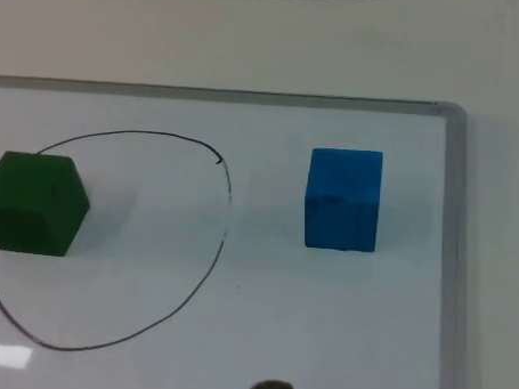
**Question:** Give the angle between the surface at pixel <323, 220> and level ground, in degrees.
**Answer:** 87

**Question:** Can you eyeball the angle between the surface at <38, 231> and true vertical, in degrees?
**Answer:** 2

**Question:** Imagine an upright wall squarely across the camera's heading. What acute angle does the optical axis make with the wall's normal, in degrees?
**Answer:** 44

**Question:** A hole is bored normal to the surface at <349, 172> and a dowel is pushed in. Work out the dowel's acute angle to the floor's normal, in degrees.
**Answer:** 1

